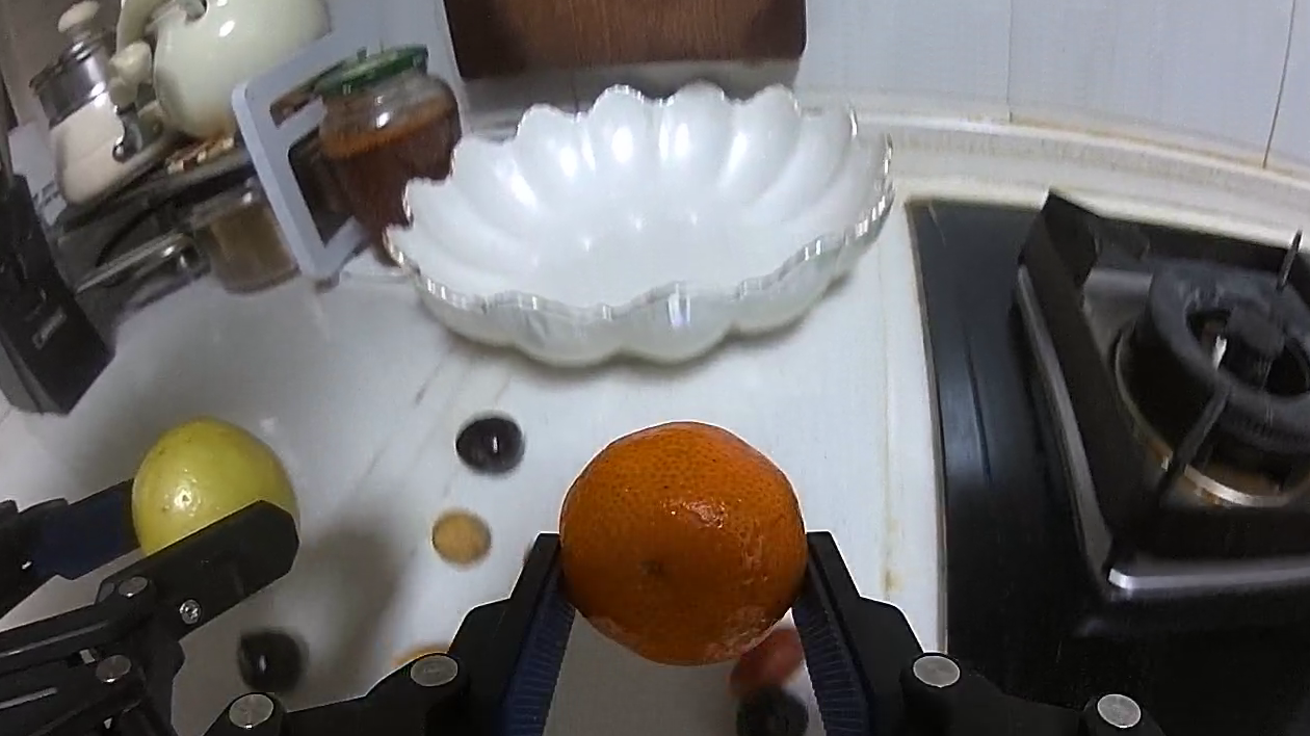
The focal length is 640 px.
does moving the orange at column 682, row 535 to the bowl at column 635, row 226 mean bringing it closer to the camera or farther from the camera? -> farther
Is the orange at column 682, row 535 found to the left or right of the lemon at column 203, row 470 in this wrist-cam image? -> right
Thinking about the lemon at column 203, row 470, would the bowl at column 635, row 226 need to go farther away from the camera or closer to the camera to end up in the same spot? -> closer
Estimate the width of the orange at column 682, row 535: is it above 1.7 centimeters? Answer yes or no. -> Yes.
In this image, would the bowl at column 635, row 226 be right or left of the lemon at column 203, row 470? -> right
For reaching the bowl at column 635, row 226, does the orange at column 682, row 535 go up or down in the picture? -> up
